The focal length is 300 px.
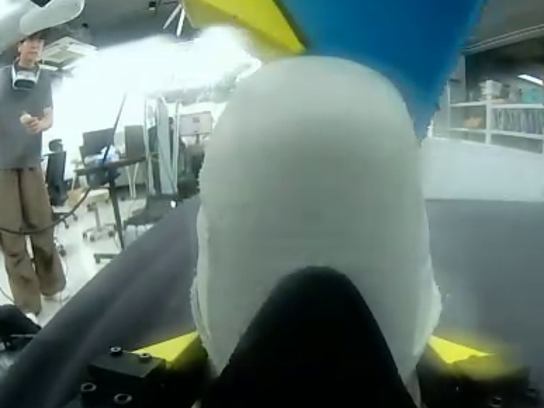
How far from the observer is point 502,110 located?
9.548ft

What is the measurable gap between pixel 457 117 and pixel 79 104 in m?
6.31

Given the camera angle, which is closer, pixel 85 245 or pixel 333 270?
pixel 333 270

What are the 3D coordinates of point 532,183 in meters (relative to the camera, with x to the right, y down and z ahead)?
(0.492, -0.055, 0.407)

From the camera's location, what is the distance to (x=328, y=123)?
6.7cm

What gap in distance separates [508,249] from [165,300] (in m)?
0.30

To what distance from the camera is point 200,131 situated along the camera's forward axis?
433.8 centimetres

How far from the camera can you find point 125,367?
0.07m

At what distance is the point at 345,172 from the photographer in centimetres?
6.7

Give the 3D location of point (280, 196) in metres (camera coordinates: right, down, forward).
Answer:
(0.002, -0.002, 0.068)

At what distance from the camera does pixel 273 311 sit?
67 mm

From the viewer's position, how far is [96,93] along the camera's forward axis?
4.08m

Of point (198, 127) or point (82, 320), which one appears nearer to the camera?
point (82, 320)

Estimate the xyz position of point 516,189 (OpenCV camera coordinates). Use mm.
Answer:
(446, -40, 411)

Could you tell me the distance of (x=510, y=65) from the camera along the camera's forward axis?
3.21 meters

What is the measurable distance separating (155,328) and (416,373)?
0.14 m

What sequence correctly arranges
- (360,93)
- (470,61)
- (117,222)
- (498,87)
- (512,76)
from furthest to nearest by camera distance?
1. (470,61)
2. (512,76)
3. (498,87)
4. (117,222)
5. (360,93)

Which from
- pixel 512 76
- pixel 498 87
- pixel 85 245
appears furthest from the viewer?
pixel 512 76

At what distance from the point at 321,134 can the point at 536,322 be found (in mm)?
176

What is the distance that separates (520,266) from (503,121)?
4074 mm

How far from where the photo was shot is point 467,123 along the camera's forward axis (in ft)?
12.72

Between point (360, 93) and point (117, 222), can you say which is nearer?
point (360, 93)

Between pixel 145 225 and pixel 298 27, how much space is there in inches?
78.74
